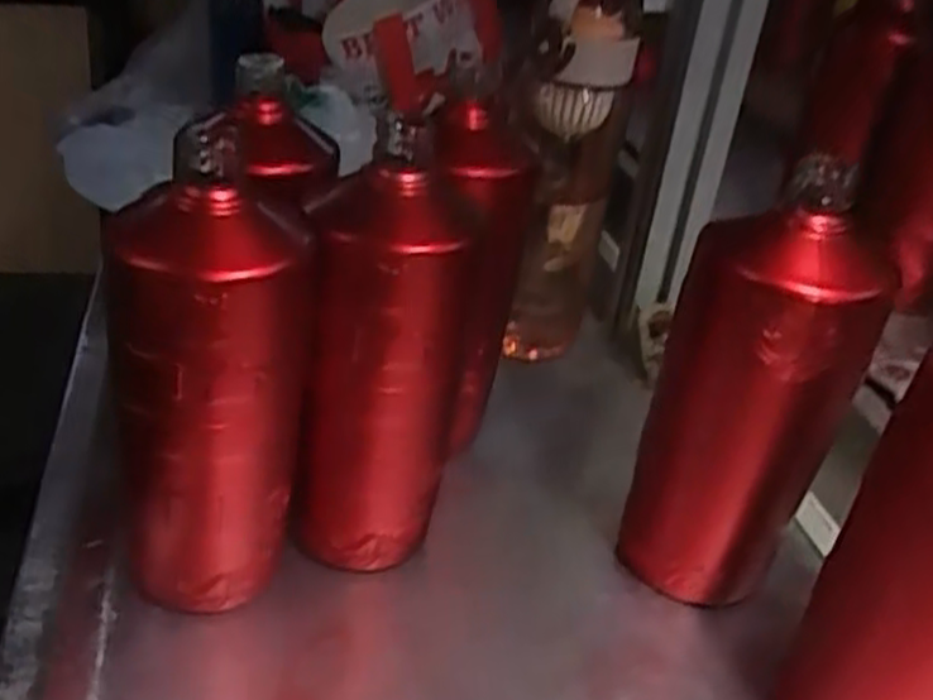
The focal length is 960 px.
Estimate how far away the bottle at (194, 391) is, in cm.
40.3
